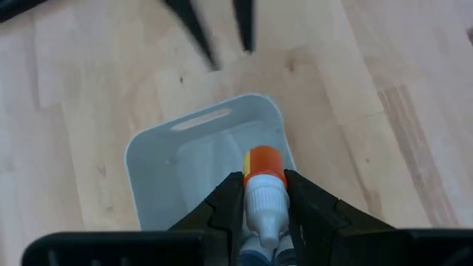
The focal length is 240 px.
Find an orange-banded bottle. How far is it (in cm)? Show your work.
Position in the image: (264, 182)
Edges: (245, 197), (288, 196)
Size in the image = sqrt((288 - 245)^2 + (197 - 196)^2) = 43 px
Real size ≈ 1.5 cm
Distance from the camera = focal length * real size / size in the image = 240 * 1.5 / 43 = 8.4 cm
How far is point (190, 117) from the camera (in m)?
0.207
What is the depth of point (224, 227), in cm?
6.0
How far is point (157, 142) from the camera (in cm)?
23.8
